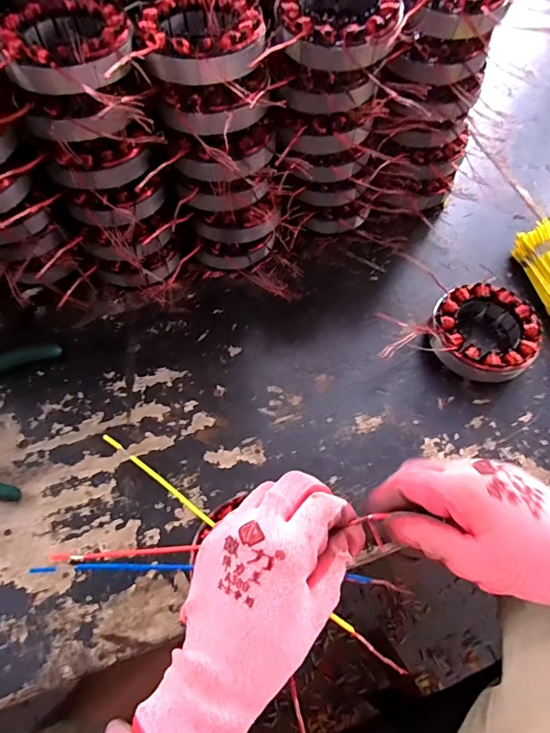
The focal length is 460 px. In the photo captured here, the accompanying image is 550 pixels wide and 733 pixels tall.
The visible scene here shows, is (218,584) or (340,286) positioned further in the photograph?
(340,286)

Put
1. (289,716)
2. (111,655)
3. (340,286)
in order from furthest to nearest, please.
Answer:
(289,716) → (340,286) → (111,655)

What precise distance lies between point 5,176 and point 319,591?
35.1 cm

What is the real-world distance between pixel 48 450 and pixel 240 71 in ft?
1.008

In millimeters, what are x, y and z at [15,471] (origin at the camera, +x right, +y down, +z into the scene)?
(-196, 80, 341)

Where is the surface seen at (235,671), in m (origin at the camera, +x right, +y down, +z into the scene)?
(-0.020, 0.150, 0.223)

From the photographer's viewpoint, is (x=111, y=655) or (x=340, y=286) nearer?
(x=111, y=655)

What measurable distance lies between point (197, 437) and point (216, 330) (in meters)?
0.102

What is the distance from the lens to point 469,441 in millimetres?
370

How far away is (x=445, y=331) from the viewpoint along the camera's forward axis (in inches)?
15.27

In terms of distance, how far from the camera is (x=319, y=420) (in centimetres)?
37.6

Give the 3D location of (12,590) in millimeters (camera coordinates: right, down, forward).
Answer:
(-176, 150, 301)

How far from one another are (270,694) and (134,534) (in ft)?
0.472

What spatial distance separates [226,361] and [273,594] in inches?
8.28

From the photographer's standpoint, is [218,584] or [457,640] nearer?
[218,584]

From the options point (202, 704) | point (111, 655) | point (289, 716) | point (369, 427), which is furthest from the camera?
point (289, 716)

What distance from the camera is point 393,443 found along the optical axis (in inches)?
14.48

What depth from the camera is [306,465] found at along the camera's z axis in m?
0.351

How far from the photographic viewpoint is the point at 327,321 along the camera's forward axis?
16.78 inches

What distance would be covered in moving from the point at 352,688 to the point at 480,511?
670mm

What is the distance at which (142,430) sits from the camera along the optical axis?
36.3cm

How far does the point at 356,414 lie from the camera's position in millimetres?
380

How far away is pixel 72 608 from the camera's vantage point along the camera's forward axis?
29.7 centimetres
